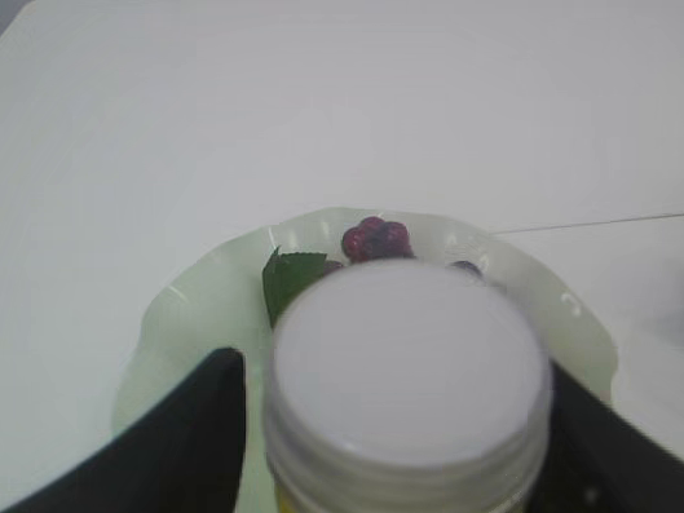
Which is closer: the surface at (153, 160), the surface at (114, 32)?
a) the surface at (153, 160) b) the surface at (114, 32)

a) the surface at (153, 160)

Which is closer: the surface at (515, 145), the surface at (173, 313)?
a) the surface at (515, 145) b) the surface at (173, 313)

b) the surface at (173, 313)

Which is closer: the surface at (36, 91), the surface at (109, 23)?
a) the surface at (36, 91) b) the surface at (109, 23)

a) the surface at (36, 91)

